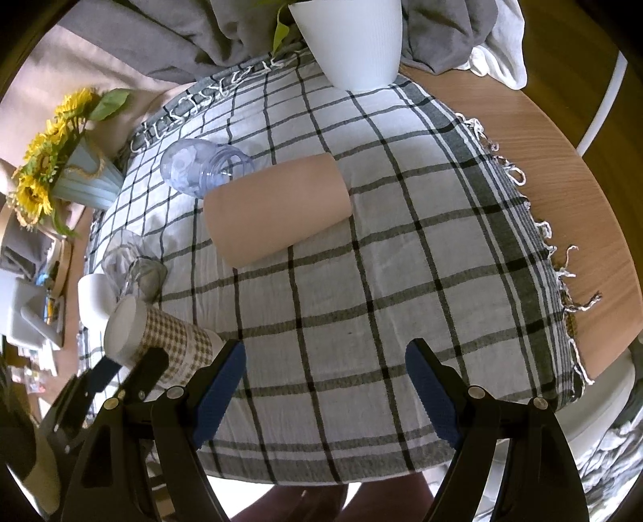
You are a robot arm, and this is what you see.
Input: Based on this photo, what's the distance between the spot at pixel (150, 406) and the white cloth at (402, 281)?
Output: 7.1 inches
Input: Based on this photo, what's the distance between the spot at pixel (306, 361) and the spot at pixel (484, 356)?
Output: 5.5 inches
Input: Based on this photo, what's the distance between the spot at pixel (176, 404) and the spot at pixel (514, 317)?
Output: 8.7 inches
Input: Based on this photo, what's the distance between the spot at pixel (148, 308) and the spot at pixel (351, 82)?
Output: 13.8 inches
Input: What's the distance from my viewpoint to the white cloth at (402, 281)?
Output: 7.4 inches
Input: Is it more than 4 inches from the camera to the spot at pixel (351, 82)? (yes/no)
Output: yes
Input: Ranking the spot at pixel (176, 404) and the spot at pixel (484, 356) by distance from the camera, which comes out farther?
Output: the spot at pixel (484, 356)
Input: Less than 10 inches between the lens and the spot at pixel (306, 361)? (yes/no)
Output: yes
